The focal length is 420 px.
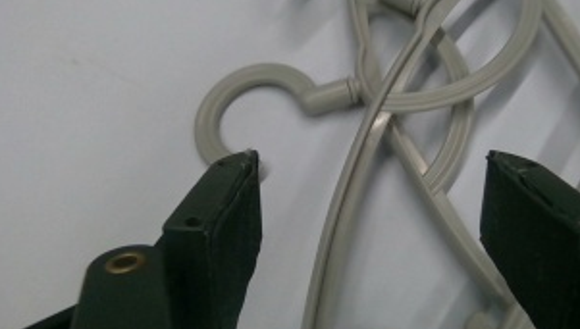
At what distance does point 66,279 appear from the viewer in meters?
0.19

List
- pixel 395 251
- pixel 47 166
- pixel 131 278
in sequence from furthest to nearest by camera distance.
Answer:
pixel 47 166 > pixel 395 251 > pixel 131 278

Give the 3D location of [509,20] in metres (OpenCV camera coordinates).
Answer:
(0.117, -0.077, 0.211)

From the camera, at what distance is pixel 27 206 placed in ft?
0.68

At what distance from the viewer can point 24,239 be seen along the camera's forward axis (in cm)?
20.1

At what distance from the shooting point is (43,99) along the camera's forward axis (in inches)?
9.26

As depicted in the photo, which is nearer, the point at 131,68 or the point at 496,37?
the point at 496,37

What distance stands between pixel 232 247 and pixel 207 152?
0.414 ft

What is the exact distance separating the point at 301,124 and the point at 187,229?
0.14m

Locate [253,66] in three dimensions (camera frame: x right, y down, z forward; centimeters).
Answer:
(-1.8, -5.1, 21.8)

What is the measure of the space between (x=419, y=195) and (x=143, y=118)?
0.14m

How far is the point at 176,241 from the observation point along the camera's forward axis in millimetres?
71

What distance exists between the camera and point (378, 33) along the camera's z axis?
218 mm

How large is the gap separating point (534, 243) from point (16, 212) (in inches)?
8.61

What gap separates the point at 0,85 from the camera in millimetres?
244

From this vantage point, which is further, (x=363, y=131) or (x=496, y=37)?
(x=496, y=37)

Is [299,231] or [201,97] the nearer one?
[299,231]

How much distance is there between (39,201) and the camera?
0.21 metres

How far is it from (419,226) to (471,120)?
2.12 inches

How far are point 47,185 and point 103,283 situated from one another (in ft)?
0.56

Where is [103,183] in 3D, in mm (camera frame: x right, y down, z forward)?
(-88, 9, 207)

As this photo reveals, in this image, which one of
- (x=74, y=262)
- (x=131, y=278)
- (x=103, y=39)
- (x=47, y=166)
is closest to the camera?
(x=131, y=278)

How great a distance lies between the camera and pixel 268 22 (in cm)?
23.5
